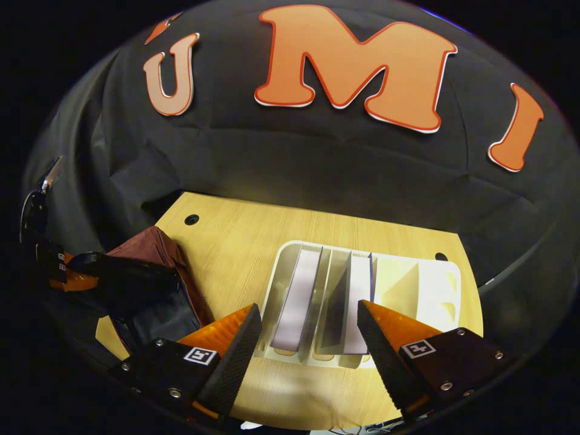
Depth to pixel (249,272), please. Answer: Depth: 44.1 centimetres.
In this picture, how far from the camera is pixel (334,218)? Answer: It's about 57.2 centimetres away.
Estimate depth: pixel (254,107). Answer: The depth is 35.1 centimetres.
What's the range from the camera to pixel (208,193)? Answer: Roughly 60.6 centimetres.
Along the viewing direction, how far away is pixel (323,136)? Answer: Roughly 38.6 centimetres.
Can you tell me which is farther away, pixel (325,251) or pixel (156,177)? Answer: Pixel (156,177).
